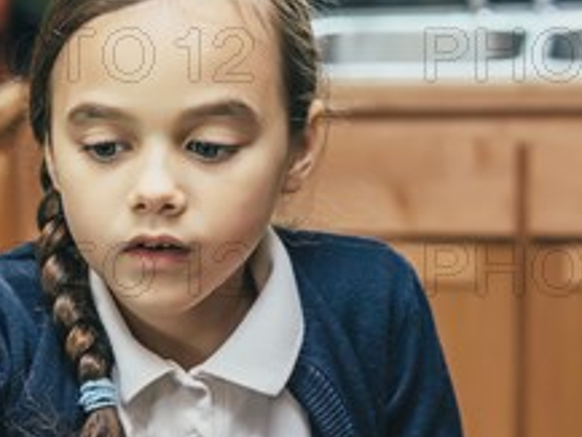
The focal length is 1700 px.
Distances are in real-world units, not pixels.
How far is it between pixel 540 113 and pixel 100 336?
1.27m

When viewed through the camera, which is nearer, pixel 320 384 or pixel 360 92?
pixel 320 384

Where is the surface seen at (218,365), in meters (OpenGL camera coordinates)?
(-0.05, -0.10, -1.20)

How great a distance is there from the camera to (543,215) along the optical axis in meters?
2.39

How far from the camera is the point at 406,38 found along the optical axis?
2.81m

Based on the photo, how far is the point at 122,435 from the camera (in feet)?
3.91

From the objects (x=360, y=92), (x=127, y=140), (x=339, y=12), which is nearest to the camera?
(x=127, y=140)

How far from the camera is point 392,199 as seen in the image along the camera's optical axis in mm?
2415

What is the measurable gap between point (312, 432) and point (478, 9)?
5.72ft

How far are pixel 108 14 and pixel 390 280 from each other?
1.05 feet

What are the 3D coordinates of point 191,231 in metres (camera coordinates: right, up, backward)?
(-0.06, -0.01, -1.09)

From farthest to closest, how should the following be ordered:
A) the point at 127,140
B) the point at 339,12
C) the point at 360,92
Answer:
1. the point at 339,12
2. the point at 360,92
3. the point at 127,140

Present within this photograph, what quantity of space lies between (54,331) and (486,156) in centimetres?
127

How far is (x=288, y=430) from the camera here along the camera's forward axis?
1.23 meters

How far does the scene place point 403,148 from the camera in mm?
2402

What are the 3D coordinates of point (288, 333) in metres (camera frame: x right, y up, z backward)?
(0.00, -0.08, -1.22)

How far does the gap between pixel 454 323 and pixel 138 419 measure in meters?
1.28

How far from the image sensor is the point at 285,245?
133 cm

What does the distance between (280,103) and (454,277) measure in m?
1.26

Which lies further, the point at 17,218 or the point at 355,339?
the point at 17,218

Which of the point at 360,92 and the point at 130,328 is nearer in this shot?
the point at 130,328

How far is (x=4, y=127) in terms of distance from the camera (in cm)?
241

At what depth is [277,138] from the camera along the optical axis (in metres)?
1.17
